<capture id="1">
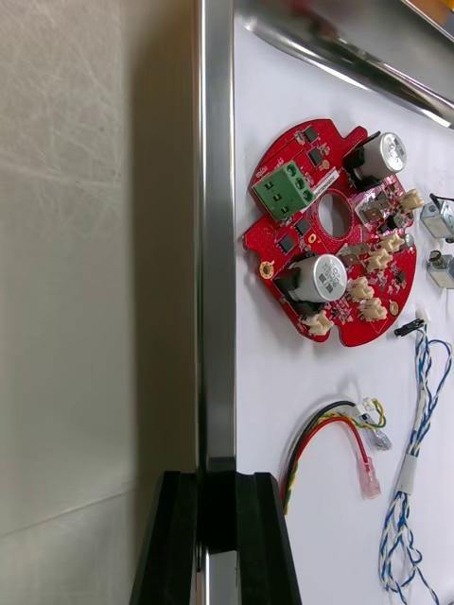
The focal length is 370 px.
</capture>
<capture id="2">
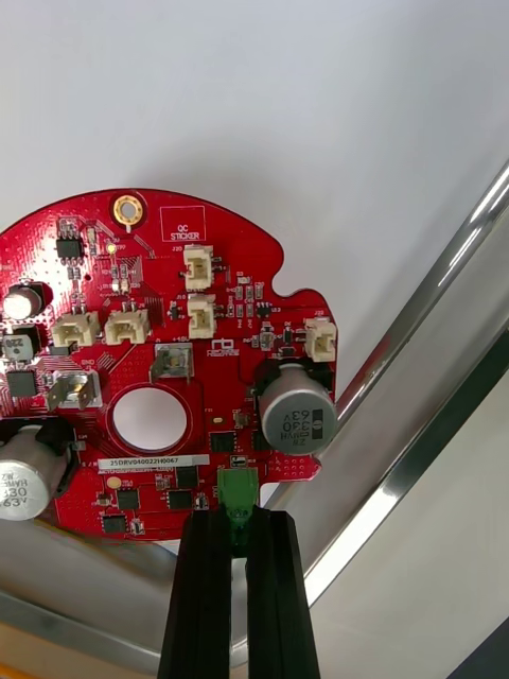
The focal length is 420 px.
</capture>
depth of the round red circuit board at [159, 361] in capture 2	10 centimetres.
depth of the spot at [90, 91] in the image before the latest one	10 centimetres.
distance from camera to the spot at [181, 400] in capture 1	12 centimetres.
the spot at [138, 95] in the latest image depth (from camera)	12 centimetres.
